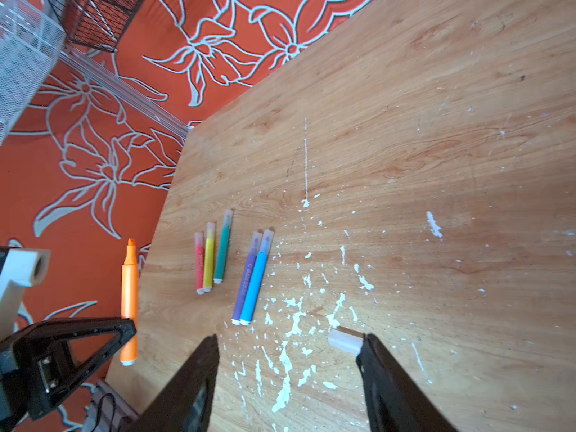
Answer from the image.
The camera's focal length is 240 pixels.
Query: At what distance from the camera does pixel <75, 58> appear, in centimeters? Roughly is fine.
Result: 66 centimeters.
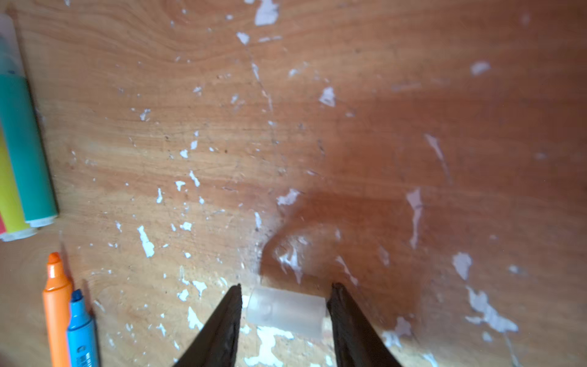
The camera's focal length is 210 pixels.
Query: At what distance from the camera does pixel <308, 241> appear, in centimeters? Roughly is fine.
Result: 10 centimeters.
